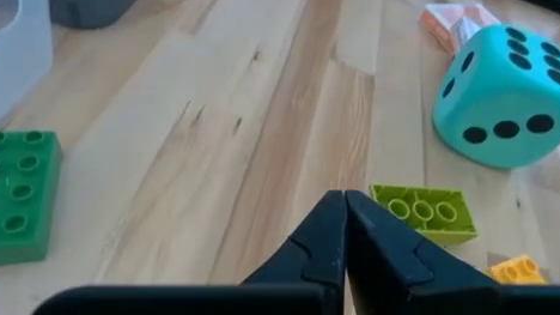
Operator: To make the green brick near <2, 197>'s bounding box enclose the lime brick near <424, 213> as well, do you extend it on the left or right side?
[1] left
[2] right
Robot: 2
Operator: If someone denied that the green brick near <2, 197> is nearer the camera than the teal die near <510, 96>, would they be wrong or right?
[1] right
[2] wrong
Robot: 2
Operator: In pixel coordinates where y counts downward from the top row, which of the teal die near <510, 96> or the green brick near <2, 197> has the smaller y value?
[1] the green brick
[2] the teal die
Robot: 2
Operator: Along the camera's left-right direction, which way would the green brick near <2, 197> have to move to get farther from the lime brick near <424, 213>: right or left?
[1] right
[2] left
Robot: 2
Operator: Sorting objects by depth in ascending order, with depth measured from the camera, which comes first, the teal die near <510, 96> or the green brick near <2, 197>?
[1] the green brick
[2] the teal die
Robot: 1
